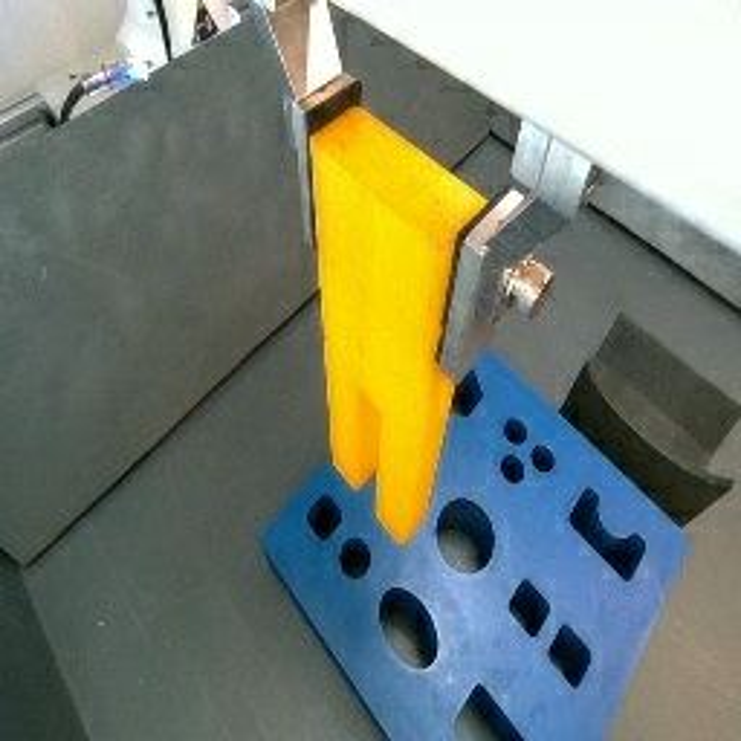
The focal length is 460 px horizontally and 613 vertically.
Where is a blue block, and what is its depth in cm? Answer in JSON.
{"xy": [536, 580], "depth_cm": 31.6}
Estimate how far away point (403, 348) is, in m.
0.14
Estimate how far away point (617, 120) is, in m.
0.07
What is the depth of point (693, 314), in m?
0.49
